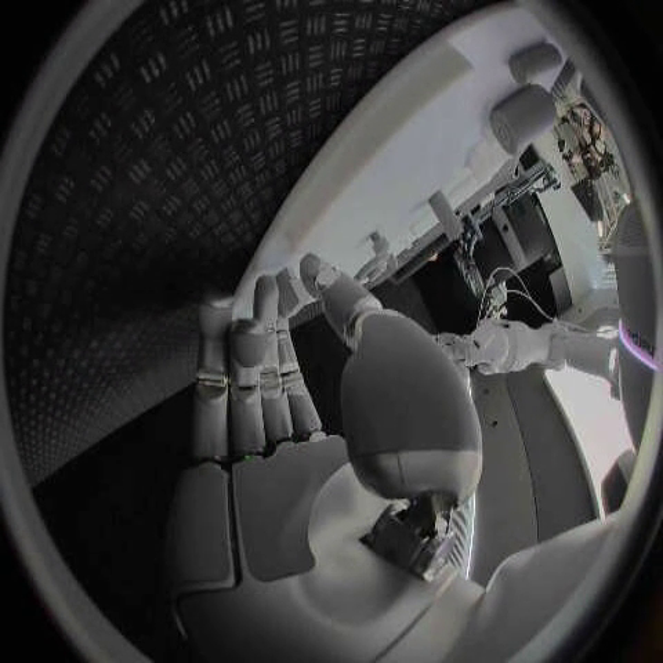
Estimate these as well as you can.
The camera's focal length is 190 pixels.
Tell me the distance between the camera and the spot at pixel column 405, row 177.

82 millimeters

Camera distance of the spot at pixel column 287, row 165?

65 millimeters

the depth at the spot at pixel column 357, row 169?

61 millimeters

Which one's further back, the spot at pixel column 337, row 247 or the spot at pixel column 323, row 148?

the spot at pixel column 337, row 247

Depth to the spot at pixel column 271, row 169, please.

62 millimeters

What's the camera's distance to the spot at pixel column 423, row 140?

61 millimeters

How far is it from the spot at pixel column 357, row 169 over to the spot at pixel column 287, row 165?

29 millimeters

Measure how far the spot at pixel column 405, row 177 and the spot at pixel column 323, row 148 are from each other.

47 millimeters

